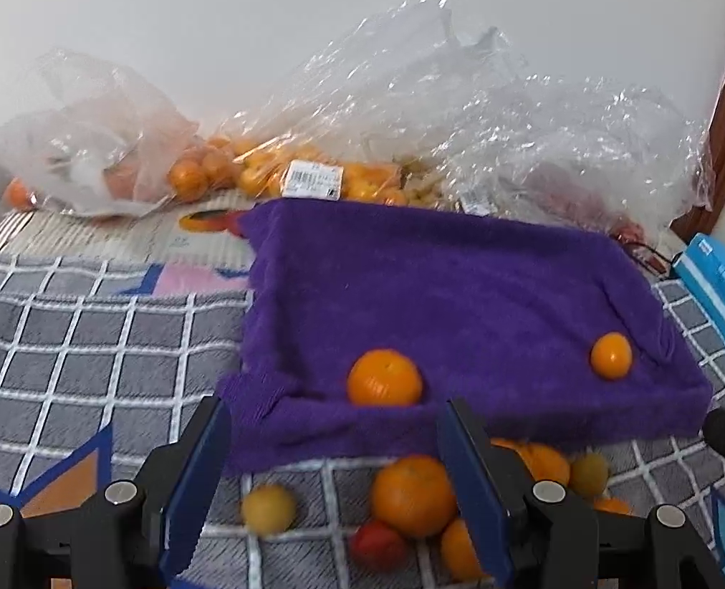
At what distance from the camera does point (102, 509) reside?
63 millimetres

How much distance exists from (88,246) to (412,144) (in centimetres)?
31.6

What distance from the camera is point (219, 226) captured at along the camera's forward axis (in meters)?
0.364

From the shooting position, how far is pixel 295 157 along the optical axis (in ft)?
1.321

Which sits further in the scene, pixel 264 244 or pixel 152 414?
pixel 264 244

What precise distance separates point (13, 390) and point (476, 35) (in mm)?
535

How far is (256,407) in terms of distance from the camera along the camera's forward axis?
0.633 feet

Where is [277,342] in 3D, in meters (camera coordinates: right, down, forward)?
(-0.045, 0.026, 0.231)

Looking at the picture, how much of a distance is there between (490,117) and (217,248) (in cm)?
28.3

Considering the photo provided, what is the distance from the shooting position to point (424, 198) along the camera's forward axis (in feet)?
1.354

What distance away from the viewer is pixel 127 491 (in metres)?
0.069

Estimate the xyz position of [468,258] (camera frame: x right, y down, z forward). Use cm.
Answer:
(9.3, -3.2, 38.0)

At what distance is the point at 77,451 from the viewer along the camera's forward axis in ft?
0.616

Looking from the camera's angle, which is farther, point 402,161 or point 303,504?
point 402,161

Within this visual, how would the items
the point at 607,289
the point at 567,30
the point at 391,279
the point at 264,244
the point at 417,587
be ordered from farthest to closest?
the point at 567,30
the point at 607,289
the point at 391,279
the point at 264,244
the point at 417,587

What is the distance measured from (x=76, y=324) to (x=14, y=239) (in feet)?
0.488

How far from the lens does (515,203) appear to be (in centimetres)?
40.0

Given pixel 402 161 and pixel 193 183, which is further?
pixel 402 161

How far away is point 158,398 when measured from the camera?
22.6 cm

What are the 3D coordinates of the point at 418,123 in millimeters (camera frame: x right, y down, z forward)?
(56, -168, 410)

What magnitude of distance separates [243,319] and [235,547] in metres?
0.146

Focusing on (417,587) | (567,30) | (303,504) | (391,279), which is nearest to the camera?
(417,587)

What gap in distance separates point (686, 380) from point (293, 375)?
0.974 ft
